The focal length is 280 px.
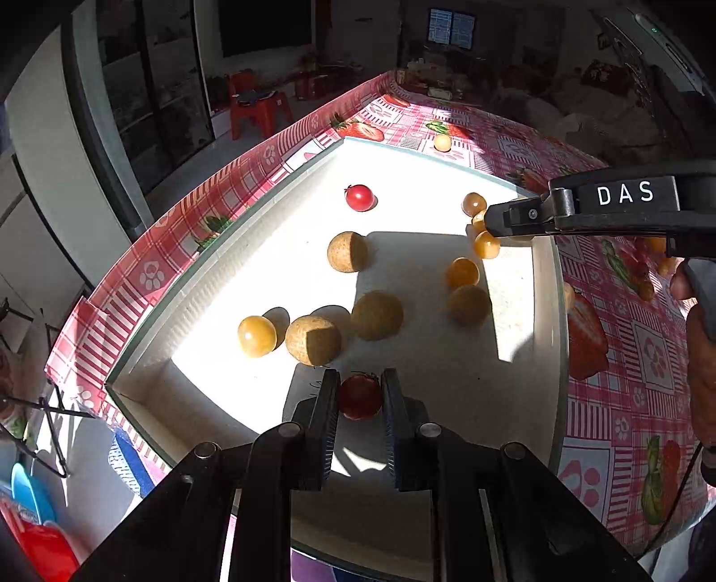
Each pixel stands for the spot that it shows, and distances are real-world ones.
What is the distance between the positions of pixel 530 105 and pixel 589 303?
2.63 m

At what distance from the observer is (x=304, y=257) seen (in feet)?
0.60

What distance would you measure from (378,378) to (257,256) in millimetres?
118

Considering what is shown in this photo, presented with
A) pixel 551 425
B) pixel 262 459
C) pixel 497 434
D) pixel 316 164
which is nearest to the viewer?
pixel 262 459

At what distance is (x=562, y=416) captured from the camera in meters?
0.10

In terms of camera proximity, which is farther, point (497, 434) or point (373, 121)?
point (373, 121)

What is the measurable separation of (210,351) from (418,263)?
0.14m

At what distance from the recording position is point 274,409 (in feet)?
0.41

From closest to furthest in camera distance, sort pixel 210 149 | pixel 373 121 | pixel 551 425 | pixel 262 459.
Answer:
pixel 262 459
pixel 551 425
pixel 373 121
pixel 210 149

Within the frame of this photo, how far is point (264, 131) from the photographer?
5.335ft

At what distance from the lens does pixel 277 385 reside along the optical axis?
13.2 centimetres

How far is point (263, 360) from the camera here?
0.455ft

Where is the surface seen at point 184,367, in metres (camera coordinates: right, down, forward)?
(-0.101, 0.035, 0.133)

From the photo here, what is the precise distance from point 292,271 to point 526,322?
6.32 inches

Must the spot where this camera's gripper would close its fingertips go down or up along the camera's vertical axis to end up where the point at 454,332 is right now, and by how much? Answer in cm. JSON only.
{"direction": "up", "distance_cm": 1.9}

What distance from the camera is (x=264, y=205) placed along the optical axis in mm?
175

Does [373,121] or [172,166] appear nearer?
[373,121]

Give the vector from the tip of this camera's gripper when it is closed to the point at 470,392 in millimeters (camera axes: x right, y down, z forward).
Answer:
(58, 11, 3)

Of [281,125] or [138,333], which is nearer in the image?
[138,333]

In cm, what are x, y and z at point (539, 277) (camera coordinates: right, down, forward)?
(13.6, -2.1, 17.7)

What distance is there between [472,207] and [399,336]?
0.462ft

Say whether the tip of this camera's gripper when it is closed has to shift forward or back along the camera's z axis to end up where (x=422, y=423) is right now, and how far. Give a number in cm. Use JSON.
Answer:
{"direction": "back", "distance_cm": 4.9}

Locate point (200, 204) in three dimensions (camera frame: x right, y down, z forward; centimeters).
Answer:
(-11.2, -7.1, 16.1)

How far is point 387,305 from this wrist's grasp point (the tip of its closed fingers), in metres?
0.04

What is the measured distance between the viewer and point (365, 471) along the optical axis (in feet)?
0.36

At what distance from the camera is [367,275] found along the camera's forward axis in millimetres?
176

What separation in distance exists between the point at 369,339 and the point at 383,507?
0.08m
